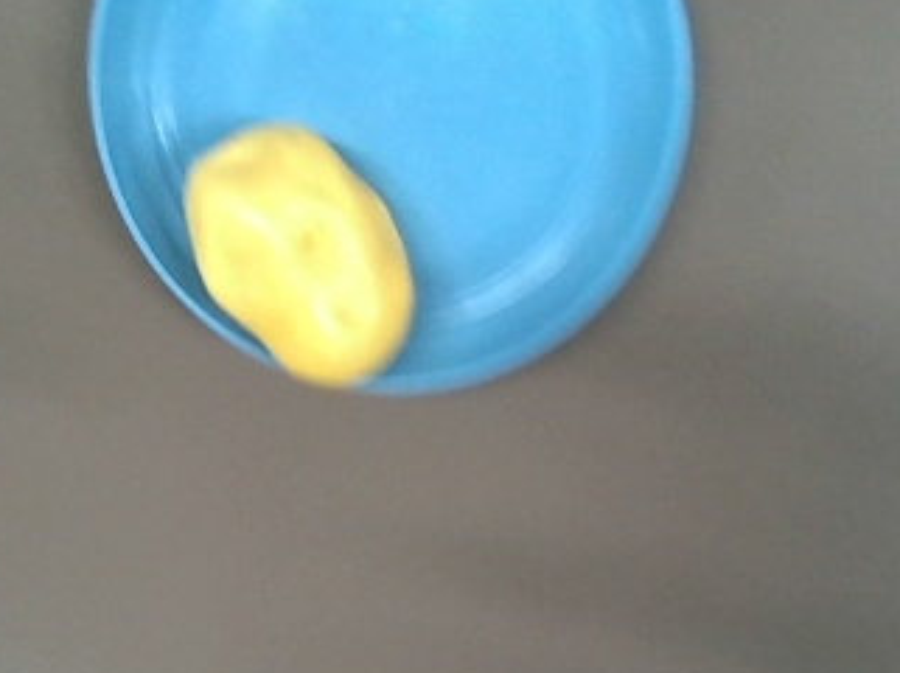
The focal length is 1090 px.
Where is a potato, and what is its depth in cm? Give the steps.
Position in the image: (301, 250)
Endpoints: (204, 155), (400, 351)
Size in pixels = √((400 − 204)² + (351 − 155)²) = 277 px
Physical size ≈ 9.1 cm
Depth = focal length × physical size / size in pixels = 1090 × 9.1 / 277 = 35.8 cm
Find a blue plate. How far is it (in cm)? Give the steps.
Position in the image: (511, 57)
Endpoints: (91, 105), (693, 105)
Size in pixels = 693 − 91 = 602 px
Physical size ≈ 19.9 cm
Depth = focal length × physical size / size in pixels = 1090 × 19.9 / 602 = 36.0 cm
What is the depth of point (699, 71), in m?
0.37
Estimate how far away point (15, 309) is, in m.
0.42
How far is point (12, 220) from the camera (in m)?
0.41
